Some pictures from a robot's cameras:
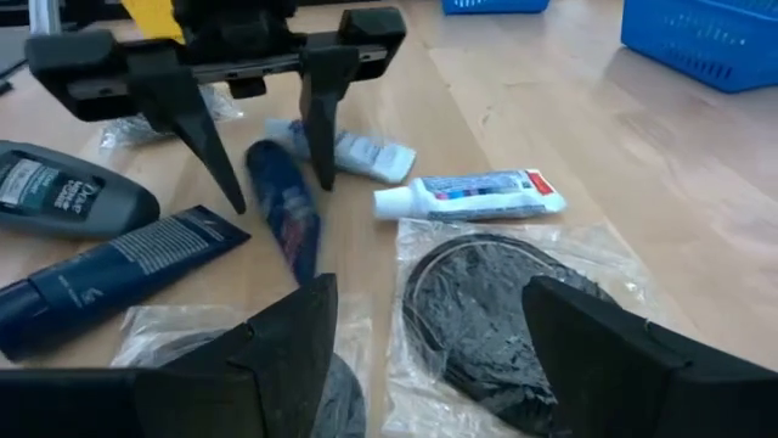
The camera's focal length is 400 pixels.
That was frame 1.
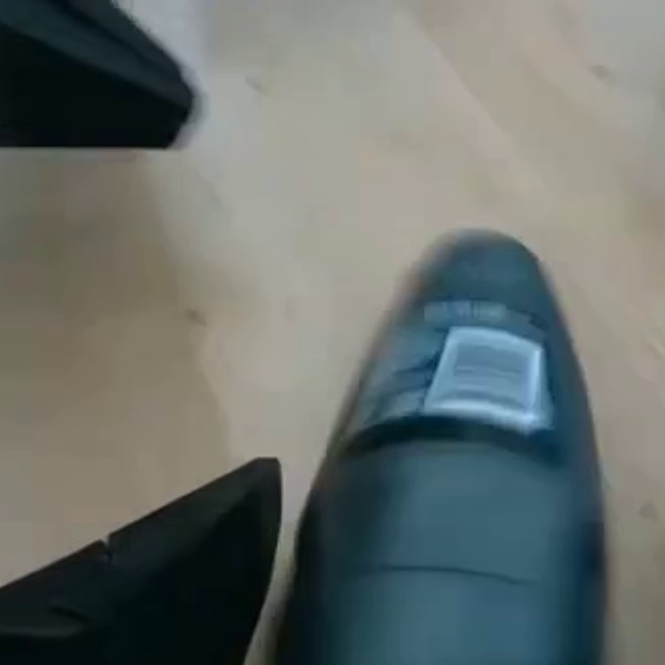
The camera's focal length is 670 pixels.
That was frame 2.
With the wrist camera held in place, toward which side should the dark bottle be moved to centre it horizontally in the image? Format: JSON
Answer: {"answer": "left"}
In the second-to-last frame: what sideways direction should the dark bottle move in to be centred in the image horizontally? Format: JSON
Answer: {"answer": "right"}
